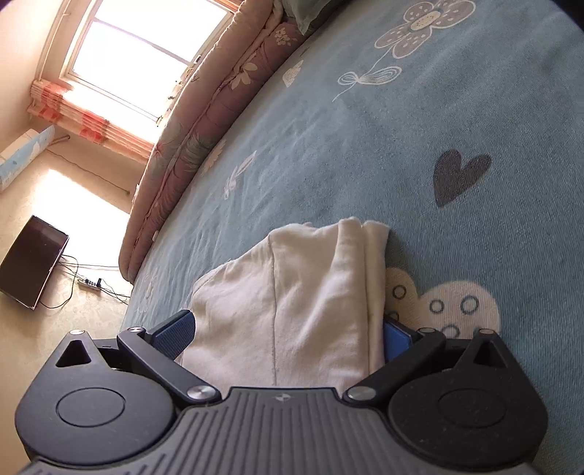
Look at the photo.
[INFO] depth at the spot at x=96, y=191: 219.4 centimetres.
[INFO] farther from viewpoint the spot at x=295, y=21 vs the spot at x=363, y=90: The spot at x=295, y=21.
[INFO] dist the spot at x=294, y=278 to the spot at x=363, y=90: 22.3 centimetres.
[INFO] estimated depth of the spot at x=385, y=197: 17.0 centimetres.
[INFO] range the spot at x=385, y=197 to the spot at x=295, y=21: 76.9 centimetres.
